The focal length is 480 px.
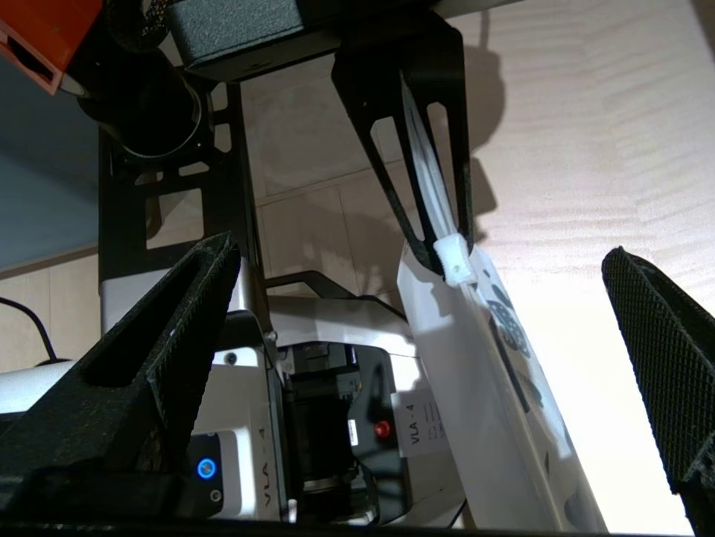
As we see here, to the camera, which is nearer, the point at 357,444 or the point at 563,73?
the point at 563,73

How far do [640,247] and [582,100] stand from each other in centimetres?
10.9

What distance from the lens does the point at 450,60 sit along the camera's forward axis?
136mm

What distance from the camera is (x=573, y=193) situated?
30.6 cm

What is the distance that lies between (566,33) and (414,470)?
638mm

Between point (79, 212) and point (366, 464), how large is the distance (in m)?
0.88

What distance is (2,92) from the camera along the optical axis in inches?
30.87

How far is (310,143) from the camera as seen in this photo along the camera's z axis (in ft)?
4.17

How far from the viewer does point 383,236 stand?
115.5 centimetres

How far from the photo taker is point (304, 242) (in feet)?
3.93

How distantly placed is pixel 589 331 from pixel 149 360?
0.27 metres

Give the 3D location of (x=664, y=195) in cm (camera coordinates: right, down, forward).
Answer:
(19.4, -4.6, 29.4)

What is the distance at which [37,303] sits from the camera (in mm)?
1353

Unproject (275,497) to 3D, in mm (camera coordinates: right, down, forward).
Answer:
(-67, 187, 396)

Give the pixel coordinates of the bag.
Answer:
(491, 387)

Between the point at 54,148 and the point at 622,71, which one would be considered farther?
the point at 54,148

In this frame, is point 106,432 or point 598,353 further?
point 598,353

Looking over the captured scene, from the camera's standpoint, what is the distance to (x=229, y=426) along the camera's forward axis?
342 mm
